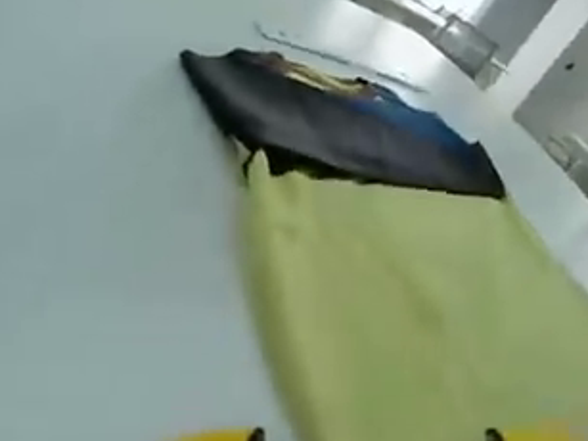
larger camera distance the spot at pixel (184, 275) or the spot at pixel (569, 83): The spot at pixel (569, 83).
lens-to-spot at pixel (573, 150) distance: 2.0m.
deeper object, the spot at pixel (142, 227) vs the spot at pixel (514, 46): The spot at pixel (514, 46).
